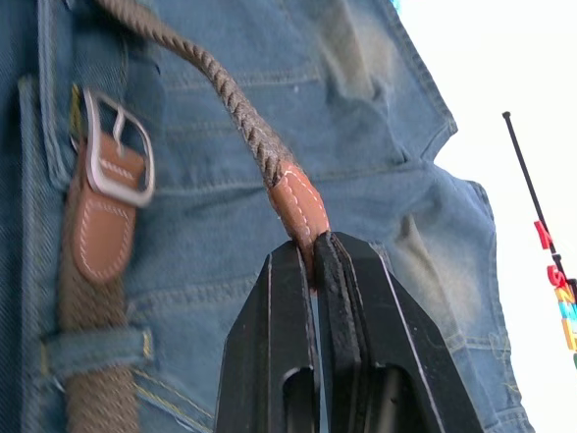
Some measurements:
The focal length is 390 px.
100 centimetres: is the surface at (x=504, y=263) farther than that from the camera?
no
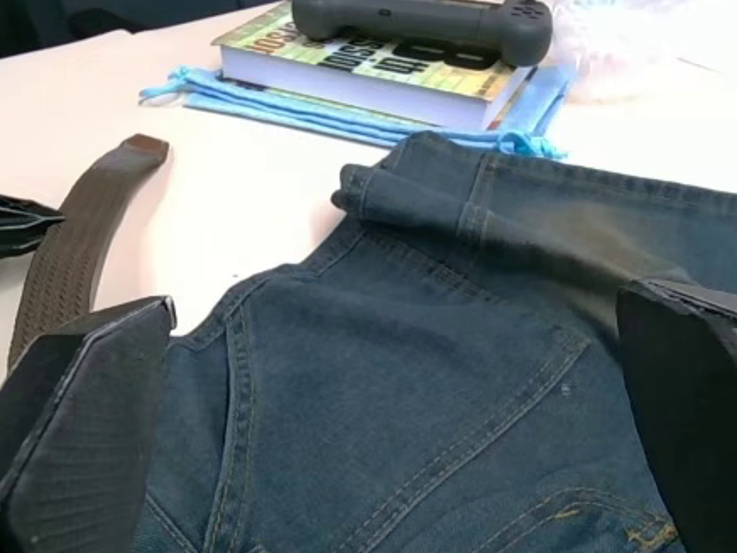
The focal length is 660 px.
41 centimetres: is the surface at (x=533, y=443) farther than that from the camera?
no
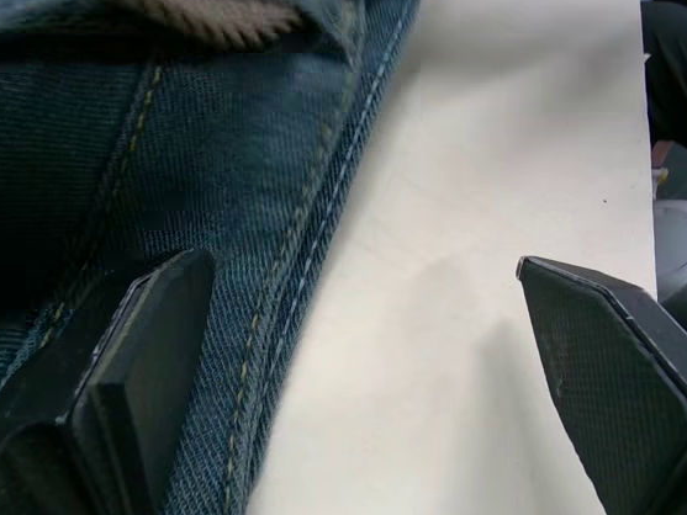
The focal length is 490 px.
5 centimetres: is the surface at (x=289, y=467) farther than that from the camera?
yes
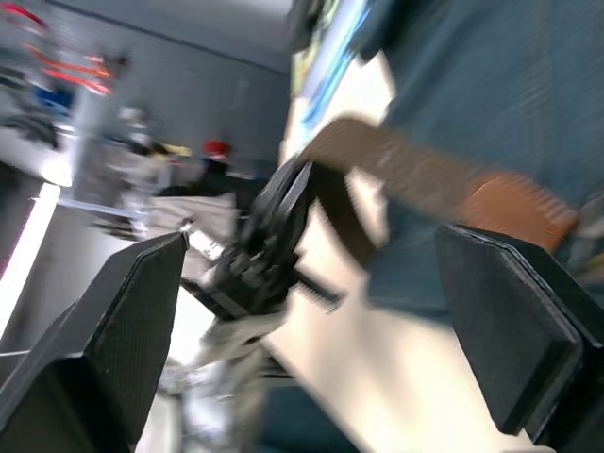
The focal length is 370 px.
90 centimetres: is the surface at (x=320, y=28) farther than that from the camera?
no
